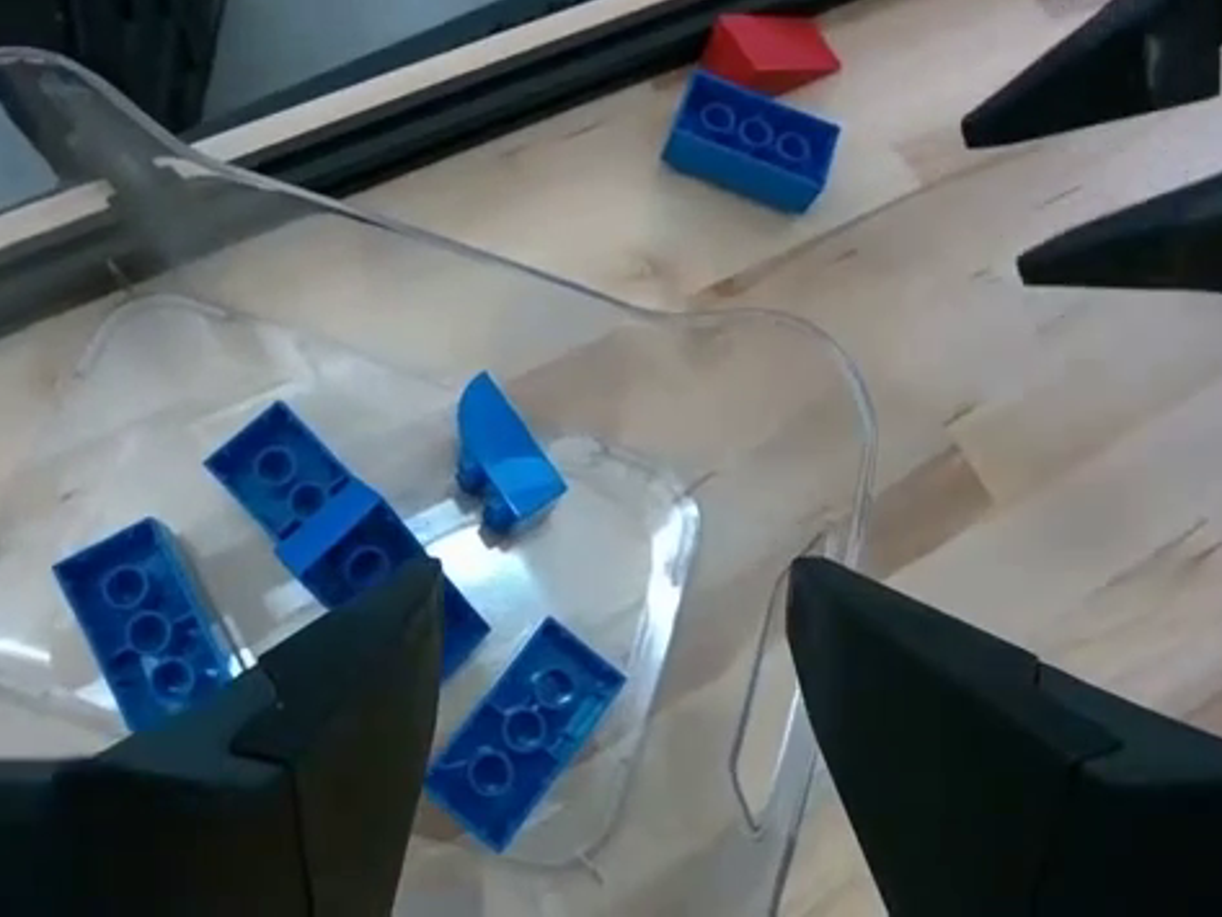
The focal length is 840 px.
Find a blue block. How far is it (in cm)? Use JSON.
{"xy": [747, 143], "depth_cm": 32.9}
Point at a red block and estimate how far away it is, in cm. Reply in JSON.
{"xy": [771, 52], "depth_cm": 34.5}
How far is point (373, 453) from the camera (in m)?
0.30
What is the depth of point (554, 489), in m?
0.26
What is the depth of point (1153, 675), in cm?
30.9
